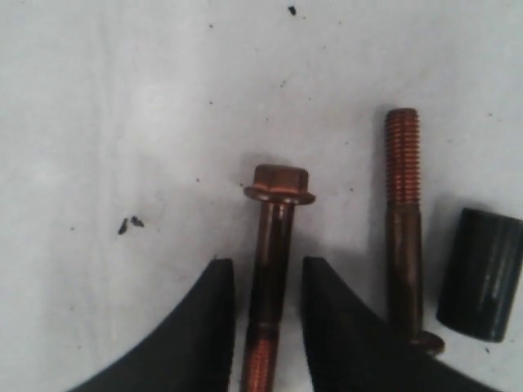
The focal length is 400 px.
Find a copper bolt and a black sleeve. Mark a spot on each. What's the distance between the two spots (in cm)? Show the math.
Copper bolt: pixel (274, 269), depth ~ 11.3 cm
Black sleeve: pixel (482, 273), depth ~ 11.1 cm
Difference across the image ~ 5.7 cm
Depth difference = 11.3 - 11.1 = 0.2 cm
Distance = sqrt(difference across the image**2 + depth difference**2) = sqrt(5.7**2 + 0.2**2) = 5.7 cm
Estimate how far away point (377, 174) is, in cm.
12.4
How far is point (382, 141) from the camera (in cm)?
12.3
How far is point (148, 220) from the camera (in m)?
0.12
